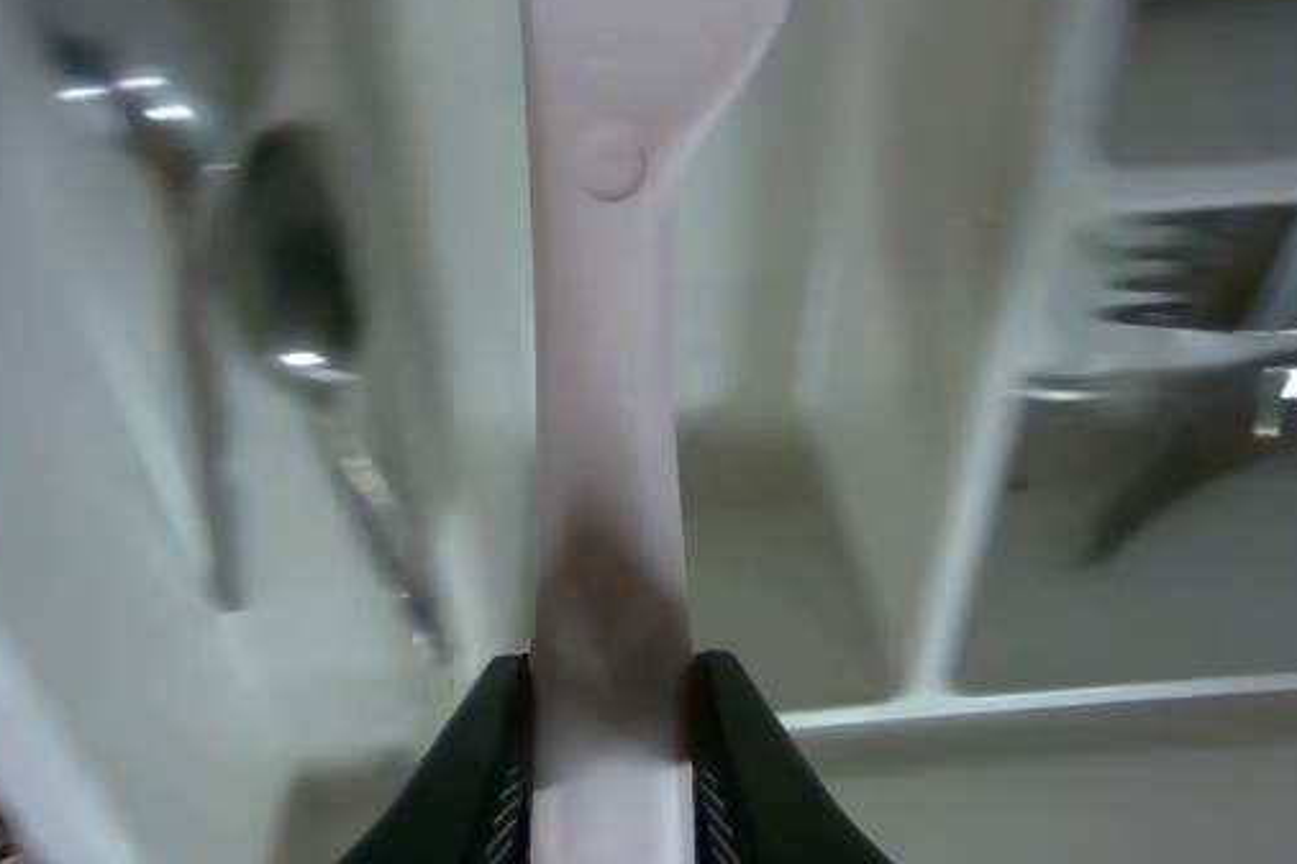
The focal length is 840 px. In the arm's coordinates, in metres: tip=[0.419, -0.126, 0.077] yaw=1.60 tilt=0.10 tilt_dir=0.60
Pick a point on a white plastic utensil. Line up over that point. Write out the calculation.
White plastic utensil: pixel (608, 798)
Going straight down, the gripper lands at: (611, 699)
Gap right in the image ≈ 0.000 m
Gap up in the image ≈ -0.002 m
Image right, in the arm's axes = (cos(yaw), sin(yaw)) = (cos(1.60), sin(1.60)) = (-0.029, 1.000)
Image up, in the arm's axes = (-sin(yaw), cos(yaw)) = (-1.000, -0.029)
Move = gap right × image right + gap up × image up = 0.000 × (-0.029, 1.000) + (-0.002) × (-1.000, -0.029) = (0.002, 0.000) m
Target = tip + move = (0.419, -0.126) + (0.002, 0.000) = (0.421, -0.126) m
Length of the move = √(0.002² + 0.000²) = 0.002 m
Lined up before moving (within 0.02 m)? 0.002 < 0.02, so yes
